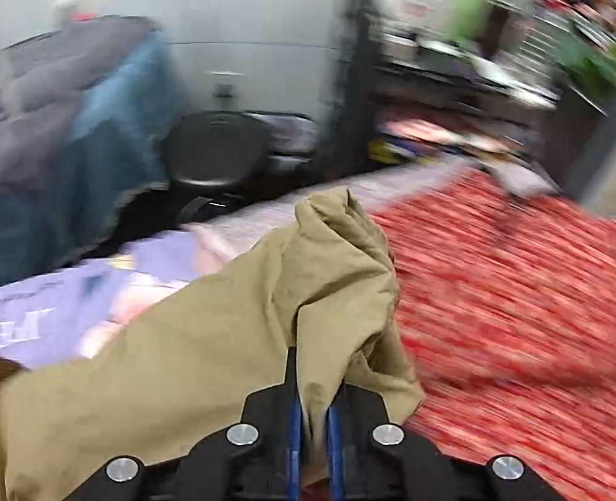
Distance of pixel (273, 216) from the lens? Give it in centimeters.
49.4 centimeters
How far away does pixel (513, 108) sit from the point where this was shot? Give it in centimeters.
58.6 centimeters
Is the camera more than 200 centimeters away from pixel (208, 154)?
No
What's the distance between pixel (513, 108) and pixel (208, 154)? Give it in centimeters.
70.6 centimeters
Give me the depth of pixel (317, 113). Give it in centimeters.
125.4 centimeters
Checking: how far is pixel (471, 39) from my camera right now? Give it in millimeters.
604 millimeters
